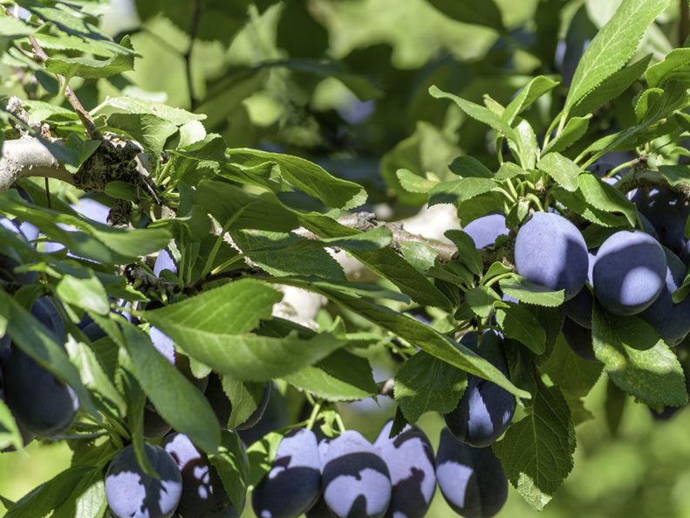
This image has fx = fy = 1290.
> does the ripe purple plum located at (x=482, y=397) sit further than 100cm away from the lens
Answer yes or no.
No
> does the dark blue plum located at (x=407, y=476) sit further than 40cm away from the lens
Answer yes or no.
Yes
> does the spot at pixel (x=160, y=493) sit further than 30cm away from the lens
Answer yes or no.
Yes
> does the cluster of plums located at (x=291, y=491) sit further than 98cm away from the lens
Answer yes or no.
No
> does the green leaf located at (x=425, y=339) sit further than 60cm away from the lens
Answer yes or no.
No
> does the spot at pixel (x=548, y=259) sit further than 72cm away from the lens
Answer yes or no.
No
